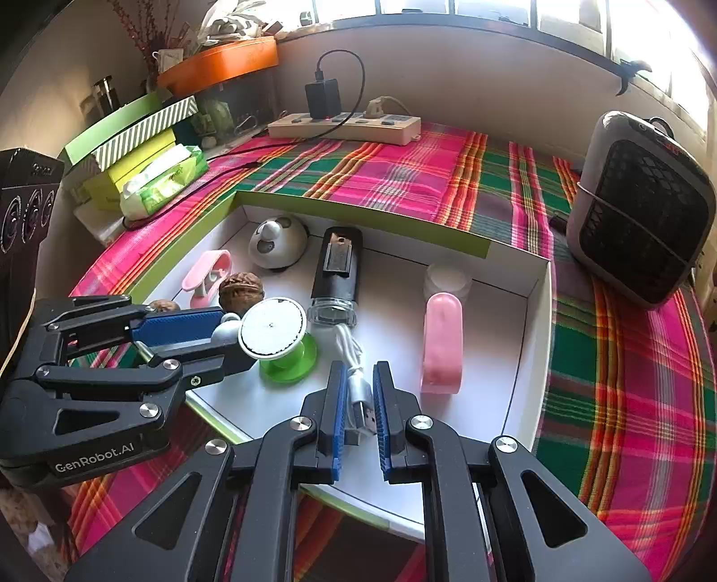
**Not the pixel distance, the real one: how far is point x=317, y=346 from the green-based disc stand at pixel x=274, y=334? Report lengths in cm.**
Approximately 3.6 centimetres.

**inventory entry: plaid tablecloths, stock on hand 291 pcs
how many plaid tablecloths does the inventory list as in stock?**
the inventory lists 291 pcs in stock.

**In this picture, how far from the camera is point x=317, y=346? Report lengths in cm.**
Approximately 15.0 centimetres.

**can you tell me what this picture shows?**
black robot grippers reach over a shallow open box of small items, including a walnut and a bundled white cable, on a colorful plaid tablecloth by a window.

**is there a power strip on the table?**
yes, near the wall

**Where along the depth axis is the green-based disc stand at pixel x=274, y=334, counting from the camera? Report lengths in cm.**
Approximately 11.9 centimetres.

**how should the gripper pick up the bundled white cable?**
close the jaws gently around the middle of the bundle and lift slowly so it doesn't snag or come undone.

